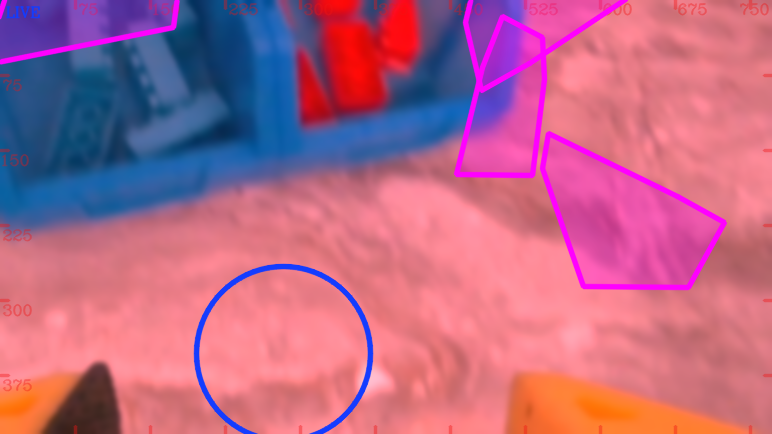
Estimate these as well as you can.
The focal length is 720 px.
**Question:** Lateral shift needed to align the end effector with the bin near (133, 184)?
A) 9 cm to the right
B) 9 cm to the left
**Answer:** B

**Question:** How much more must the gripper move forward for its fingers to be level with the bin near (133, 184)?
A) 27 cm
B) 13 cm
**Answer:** A

